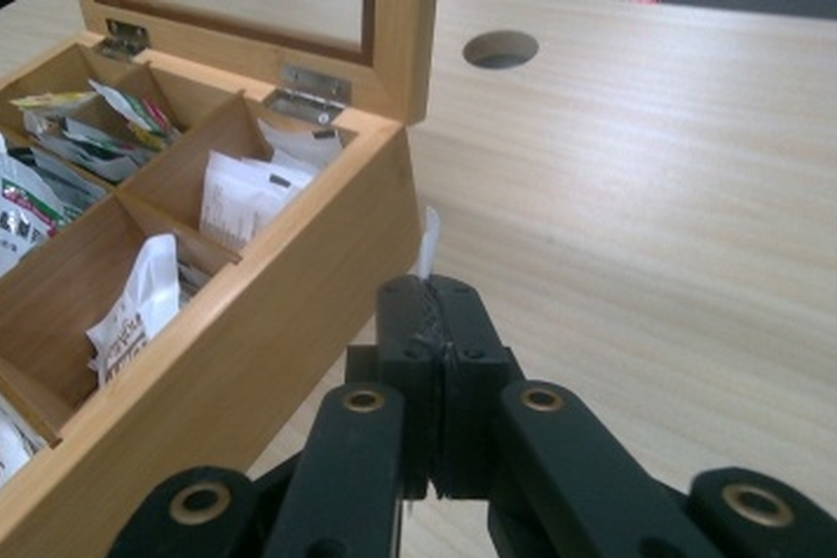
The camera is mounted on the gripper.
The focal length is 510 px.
Query: For my lab report, what is the width of the hinge seen at 310,99?
Result: roughly 1.8 centimetres
Query: Of the box seen at 193,409 and the hinge seen at 310,99, which is a longer way from the camera?
Result: the hinge
Query: How much distance separates the camera from the packet seen at 146,308?
Result: roughly 16.6 centimetres
